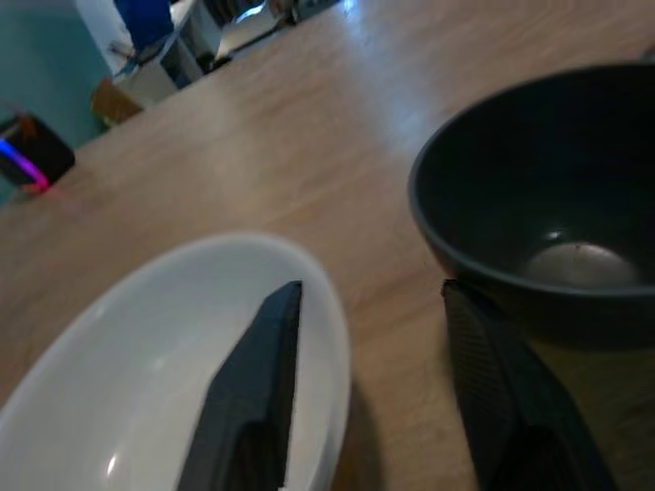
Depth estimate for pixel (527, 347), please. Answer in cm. 7.7 centimeters
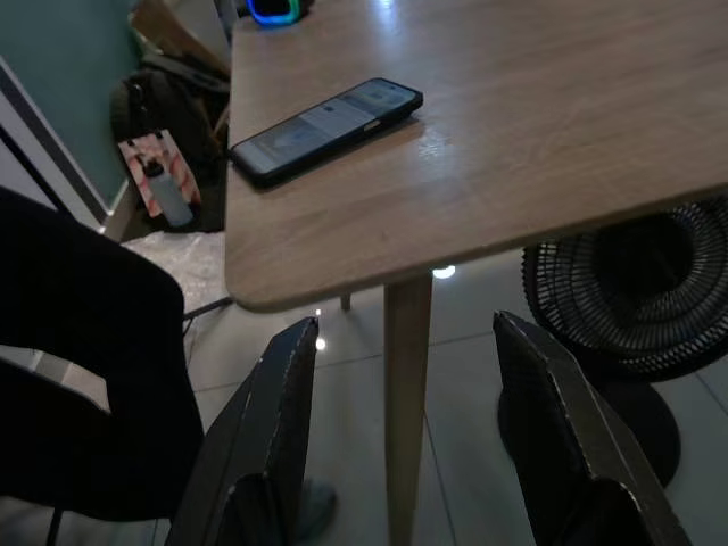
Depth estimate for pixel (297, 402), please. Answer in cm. 8.3 centimeters
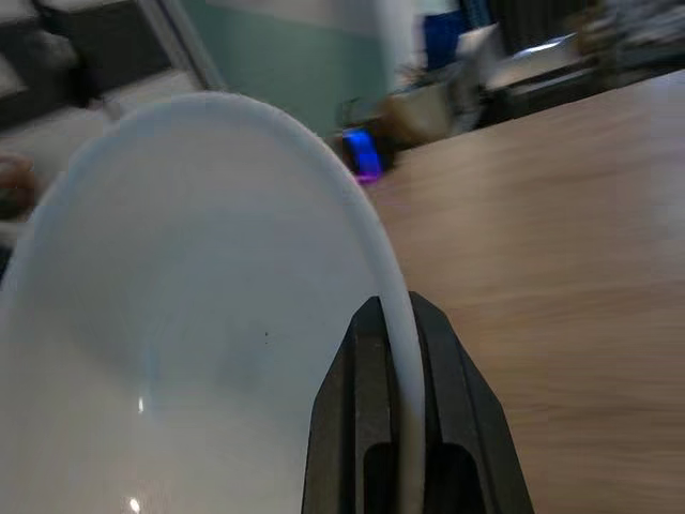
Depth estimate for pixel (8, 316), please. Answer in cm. 13.8 centimeters
